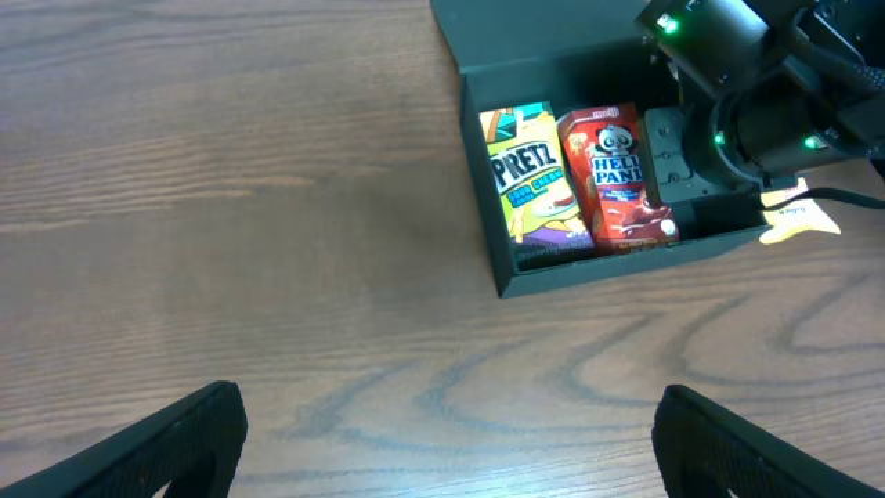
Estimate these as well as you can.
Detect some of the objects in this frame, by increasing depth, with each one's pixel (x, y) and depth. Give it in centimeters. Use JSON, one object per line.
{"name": "dark green box", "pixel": [569, 54], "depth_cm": 37.7}
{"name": "yellow Pretz snack box", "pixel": [541, 209], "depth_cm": 38.2}
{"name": "red Hello Panda box", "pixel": [602, 144], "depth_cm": 38.3}
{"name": "yellow snack packet", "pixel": [804, 215], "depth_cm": 38.5}

